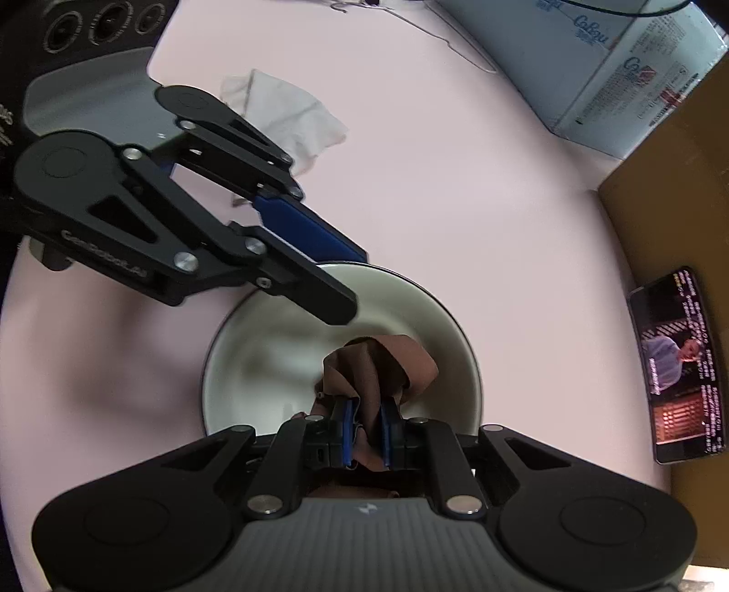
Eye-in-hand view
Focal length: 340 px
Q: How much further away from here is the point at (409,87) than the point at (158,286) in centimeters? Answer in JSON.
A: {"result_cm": 22.3}
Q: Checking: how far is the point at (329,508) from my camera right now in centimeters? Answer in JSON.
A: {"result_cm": 5.6}
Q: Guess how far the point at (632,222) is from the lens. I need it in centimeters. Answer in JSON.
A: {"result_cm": 29.5}
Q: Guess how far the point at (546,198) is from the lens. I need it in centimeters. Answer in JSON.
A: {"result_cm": 32.3}
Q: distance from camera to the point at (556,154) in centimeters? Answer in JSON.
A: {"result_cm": 35.8}
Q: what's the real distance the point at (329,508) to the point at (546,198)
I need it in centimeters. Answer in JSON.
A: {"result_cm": 37.9}
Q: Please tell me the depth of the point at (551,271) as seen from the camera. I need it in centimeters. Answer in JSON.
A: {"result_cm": 29.1}
